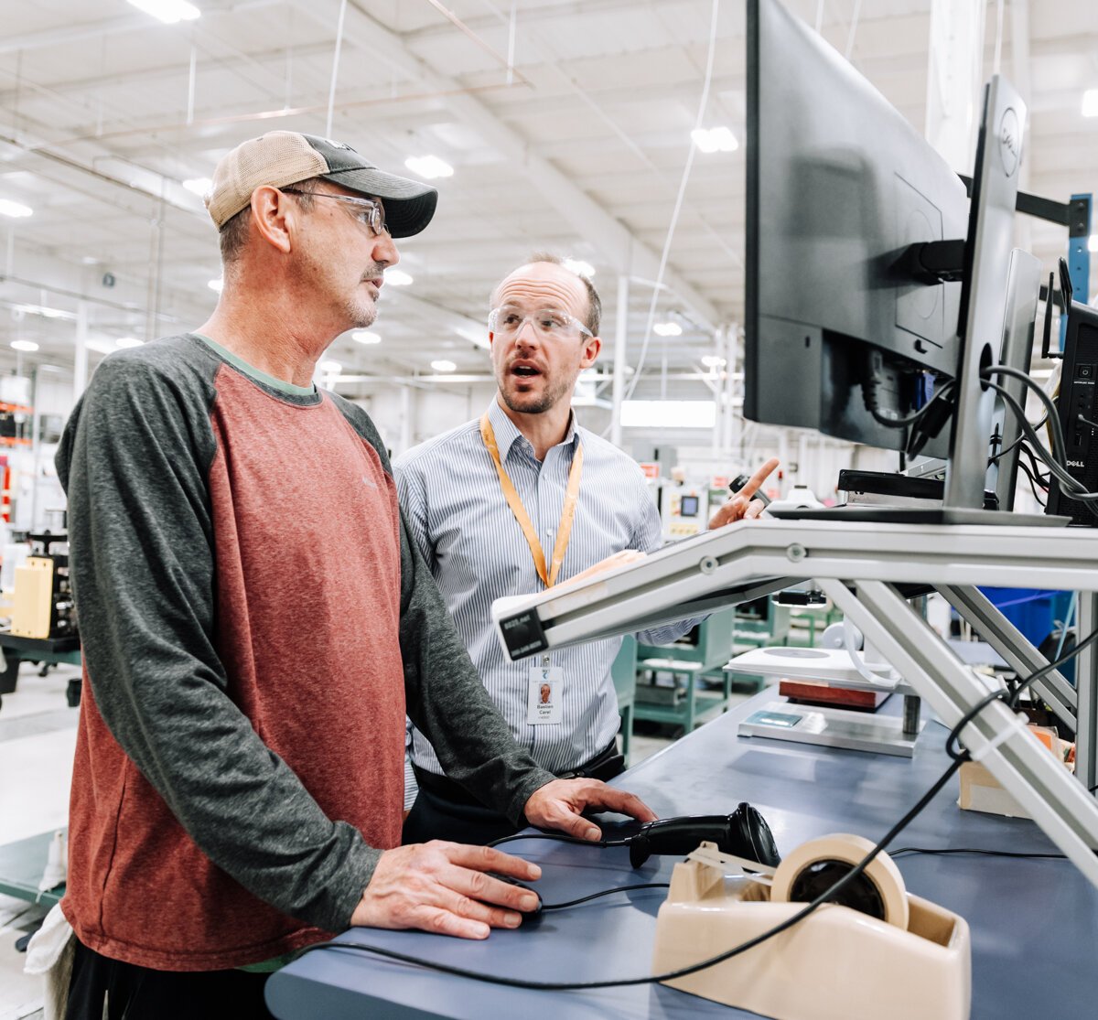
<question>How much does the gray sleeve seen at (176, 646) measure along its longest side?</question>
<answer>around 0.62 meters</answer>
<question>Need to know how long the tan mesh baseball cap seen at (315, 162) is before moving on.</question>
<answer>around 0.28 meters</answer>
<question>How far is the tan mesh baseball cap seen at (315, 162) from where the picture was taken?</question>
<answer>around 1.67 meters</answer>
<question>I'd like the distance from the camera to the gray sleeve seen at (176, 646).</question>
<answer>around 1.42 meters</answer>
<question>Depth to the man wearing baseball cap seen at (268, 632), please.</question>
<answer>around 1.55 meters</answer>
